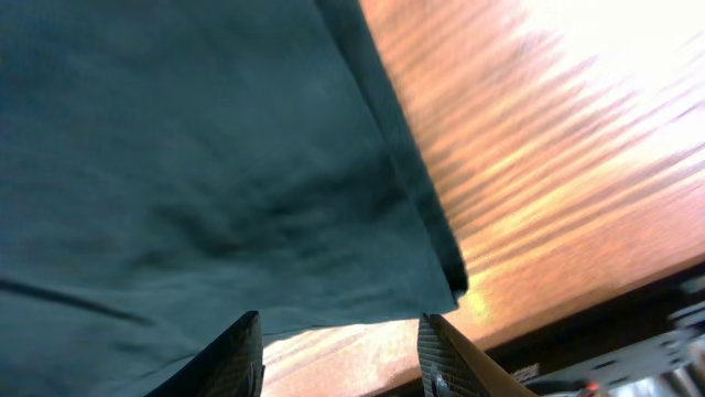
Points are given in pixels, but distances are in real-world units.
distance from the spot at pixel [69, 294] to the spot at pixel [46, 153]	7.9 cm.
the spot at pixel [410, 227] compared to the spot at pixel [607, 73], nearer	The spot at pixel [607, 73].
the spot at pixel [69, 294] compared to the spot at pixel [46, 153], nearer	The spot at pixel [46, 153].
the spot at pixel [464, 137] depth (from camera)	12.4 cm.
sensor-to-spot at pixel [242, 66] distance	10.0 cm.
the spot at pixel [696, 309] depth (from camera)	19.6 cm.
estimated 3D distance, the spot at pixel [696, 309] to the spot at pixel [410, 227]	18.0 cm.
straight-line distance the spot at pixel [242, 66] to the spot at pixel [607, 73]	11.3 cm.
